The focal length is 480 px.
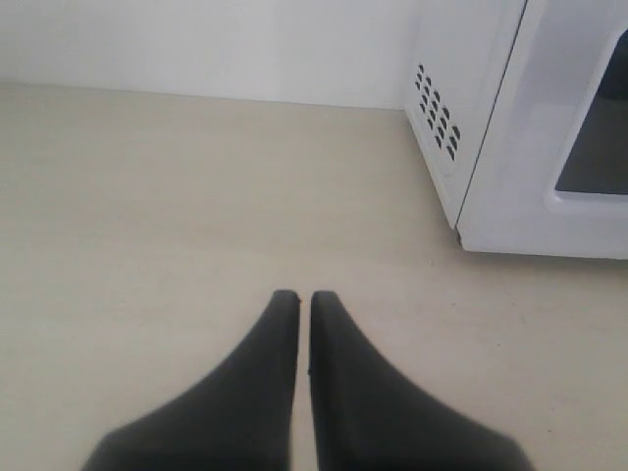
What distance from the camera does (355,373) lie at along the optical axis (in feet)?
0.257

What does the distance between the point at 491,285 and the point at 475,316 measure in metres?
0.040

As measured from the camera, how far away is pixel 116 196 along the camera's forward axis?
1.498 feet

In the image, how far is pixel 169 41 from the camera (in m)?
0.597

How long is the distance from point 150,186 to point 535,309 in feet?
1.169

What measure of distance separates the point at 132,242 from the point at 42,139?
22.1 centimetres

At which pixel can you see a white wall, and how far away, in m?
(217, 39), 0.597 m

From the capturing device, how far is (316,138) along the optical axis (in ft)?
1.892

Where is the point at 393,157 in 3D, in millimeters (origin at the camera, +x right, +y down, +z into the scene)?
(93, -64, 549)

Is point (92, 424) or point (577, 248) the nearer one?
point (92, 424)

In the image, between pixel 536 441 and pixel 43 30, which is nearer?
pixel 536 441

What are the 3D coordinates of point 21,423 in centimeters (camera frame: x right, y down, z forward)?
(-16.3, 11.8, 27.4)

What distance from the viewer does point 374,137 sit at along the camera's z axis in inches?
23.13

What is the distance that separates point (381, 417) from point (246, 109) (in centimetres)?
59.9

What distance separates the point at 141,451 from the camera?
0.051 meters

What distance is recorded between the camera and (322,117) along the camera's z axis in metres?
0.626

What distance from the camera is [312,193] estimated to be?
481 mm

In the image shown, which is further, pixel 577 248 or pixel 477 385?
pixel 577 248
